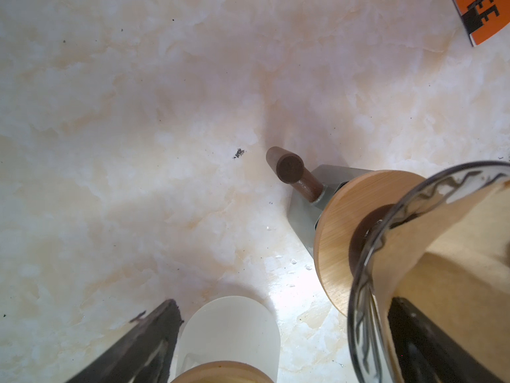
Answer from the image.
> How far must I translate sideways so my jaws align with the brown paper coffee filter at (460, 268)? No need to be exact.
right: 10 cm
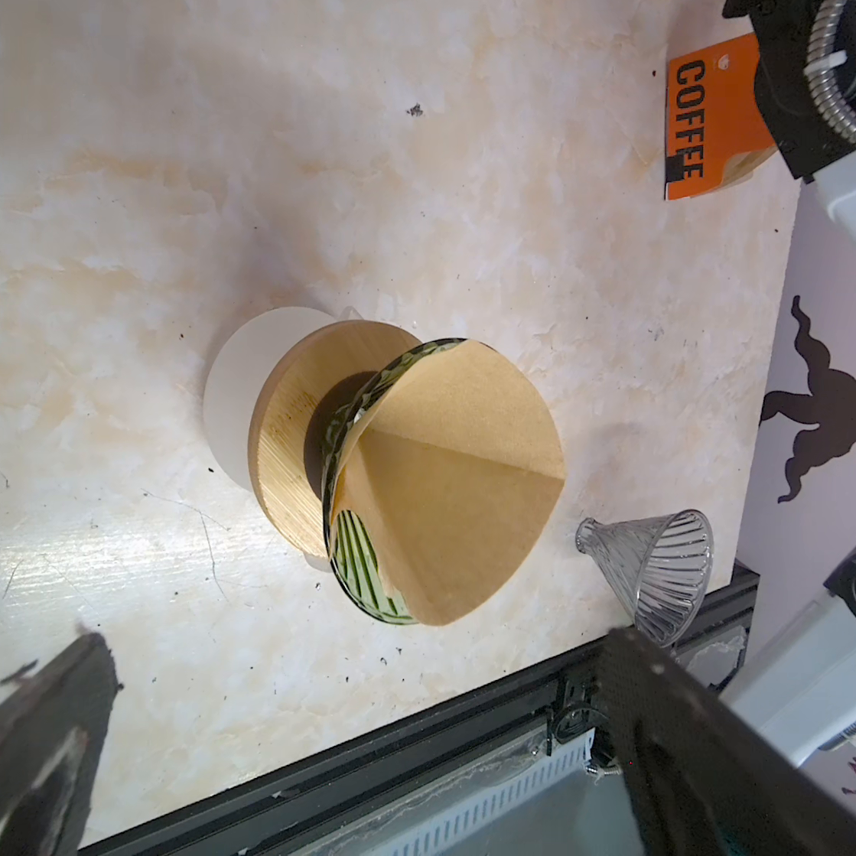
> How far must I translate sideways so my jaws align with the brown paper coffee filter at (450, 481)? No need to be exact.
right: 4 cm
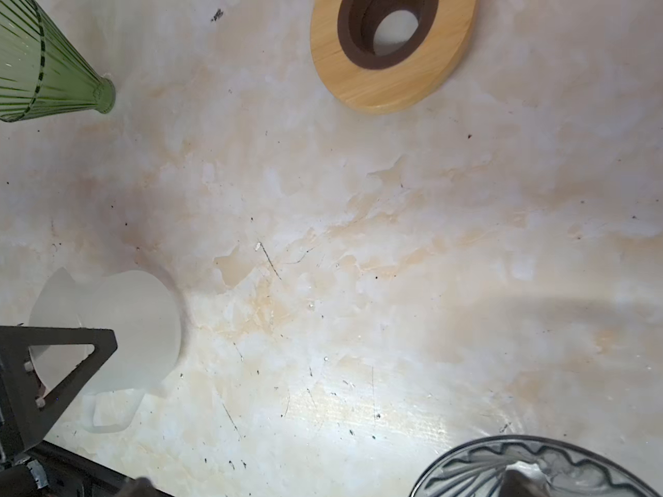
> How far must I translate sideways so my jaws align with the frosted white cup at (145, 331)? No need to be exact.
left: 17 cm
